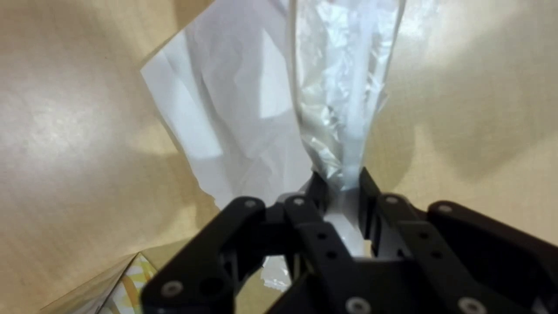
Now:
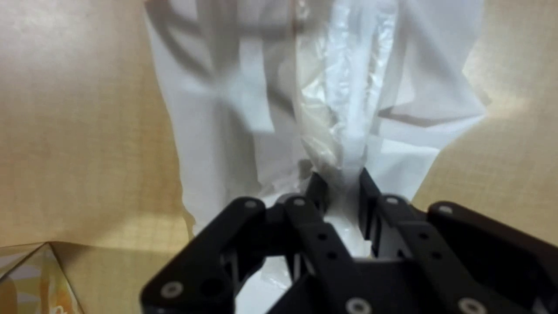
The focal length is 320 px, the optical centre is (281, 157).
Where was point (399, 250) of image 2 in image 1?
on the gripper
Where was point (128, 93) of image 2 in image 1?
[150, 134]
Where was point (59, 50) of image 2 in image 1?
[102, 125]
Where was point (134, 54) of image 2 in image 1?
[144, 109]
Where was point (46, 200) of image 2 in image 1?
[128, 223]
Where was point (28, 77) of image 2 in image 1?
[91, 148]
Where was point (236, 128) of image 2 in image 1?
[223, 127]
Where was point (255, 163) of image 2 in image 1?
[244, 145]
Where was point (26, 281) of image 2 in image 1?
[136, 275]
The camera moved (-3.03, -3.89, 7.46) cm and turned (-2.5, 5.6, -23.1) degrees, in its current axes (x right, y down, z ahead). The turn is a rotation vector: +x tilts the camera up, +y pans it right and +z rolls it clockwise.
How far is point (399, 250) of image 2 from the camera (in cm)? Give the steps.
Match in image 1: it moves with the camera, so can't triangulate
Depth ≈ 10.0 cm
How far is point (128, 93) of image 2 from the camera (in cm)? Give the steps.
Match in image 1: (150, 134)
Lens distortion: small
With the camera's turn undone = (150, 134) rotated by (2.5, -5.6, 23.1) degrees = (135, 60)
Disparity in y = 60 - 93 = -33 px
Pixels from centre = 60 - 157 = -97 px
Depth = (focal length × move down - pixels from centre × move ahead) / disparity = (320 × (-3.89) - (-97) × 7.46) / (-33) = (-1244.8 - (-723.62)) / (-33) = -521.18 / (-33) = 15.8 cm
